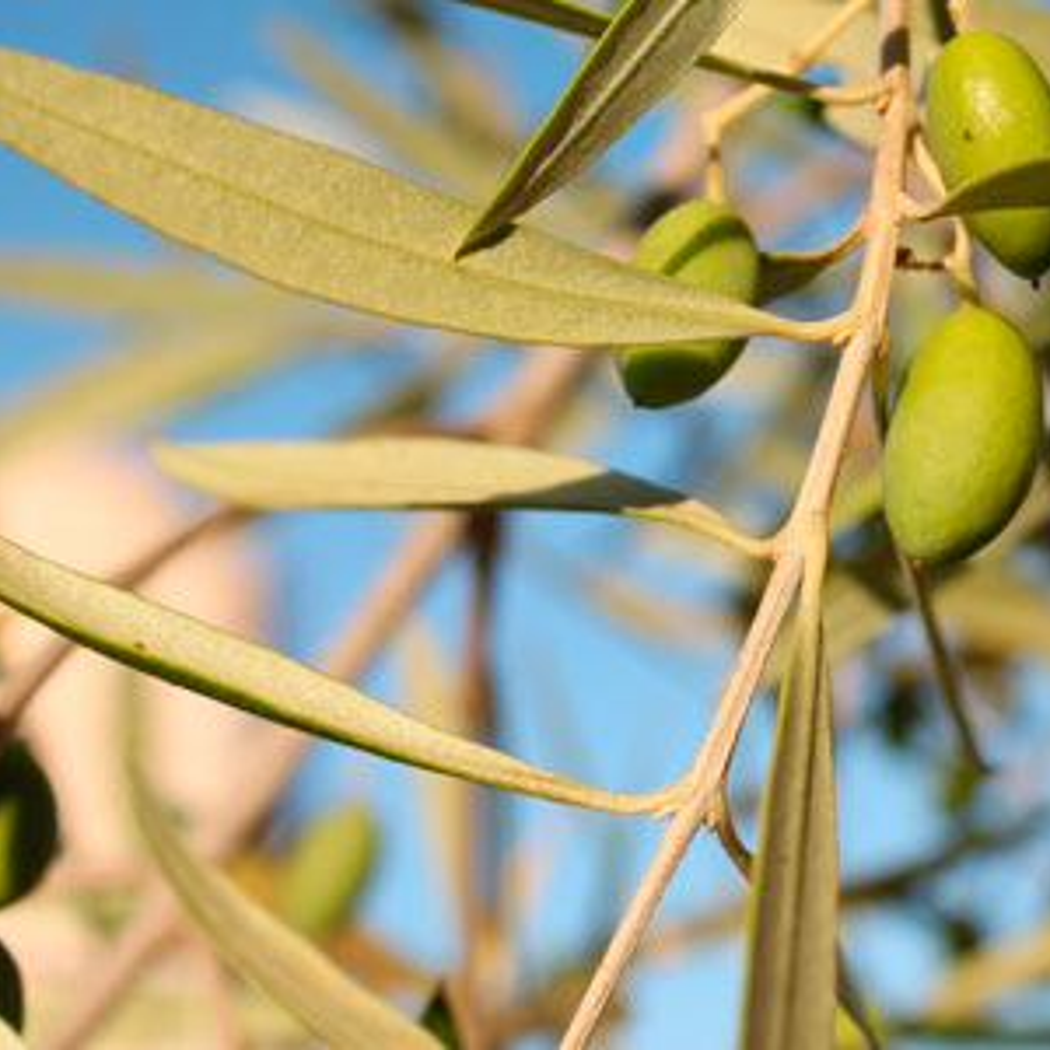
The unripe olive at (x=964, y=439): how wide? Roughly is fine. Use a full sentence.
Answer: In reality, the unripe olive at (x=964, y=439) is 1 cm wide.
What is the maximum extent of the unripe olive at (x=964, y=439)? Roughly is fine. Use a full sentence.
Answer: The real-world length of the unripe olive at (x=964, y=439) comes to approximately 2 cm.
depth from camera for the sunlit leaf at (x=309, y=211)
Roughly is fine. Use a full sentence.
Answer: Looking through the camera, the sunlit leaf at (x=309, y=211) is about 20 cm away.
